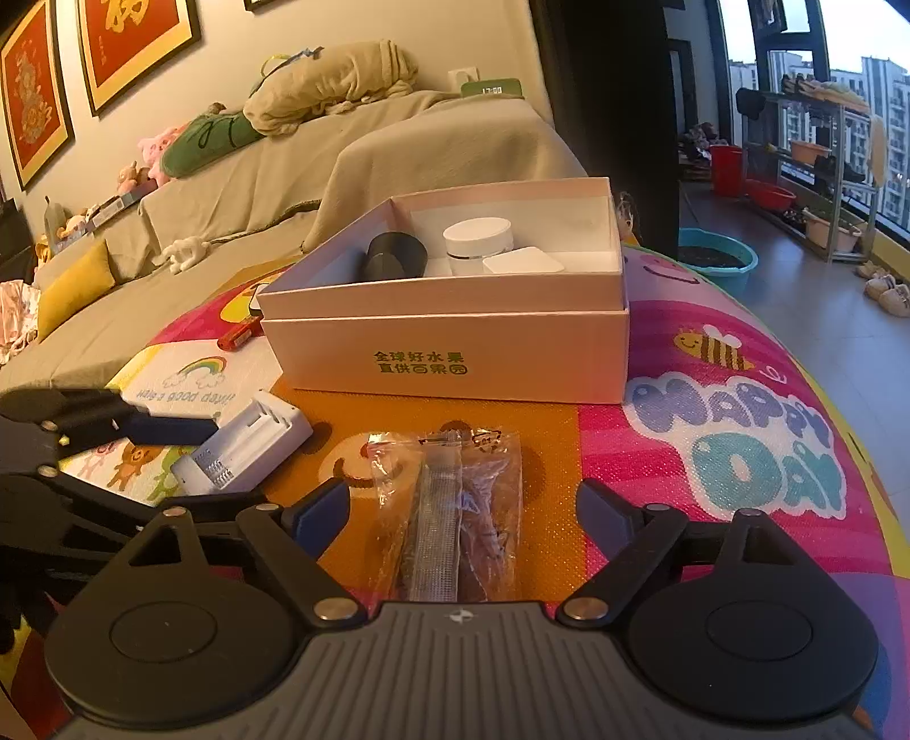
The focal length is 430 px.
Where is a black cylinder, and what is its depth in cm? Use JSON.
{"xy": [394, 256], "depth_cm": 30.0}
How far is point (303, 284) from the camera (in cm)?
25.7
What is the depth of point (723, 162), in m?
2.012
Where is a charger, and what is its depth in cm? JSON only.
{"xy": [244, 438], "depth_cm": 20.6}
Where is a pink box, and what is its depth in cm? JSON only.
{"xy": [455, 365], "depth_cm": 20.5}
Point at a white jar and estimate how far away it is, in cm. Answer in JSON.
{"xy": [478, 239], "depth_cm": 29.8}
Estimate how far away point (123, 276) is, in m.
1.216
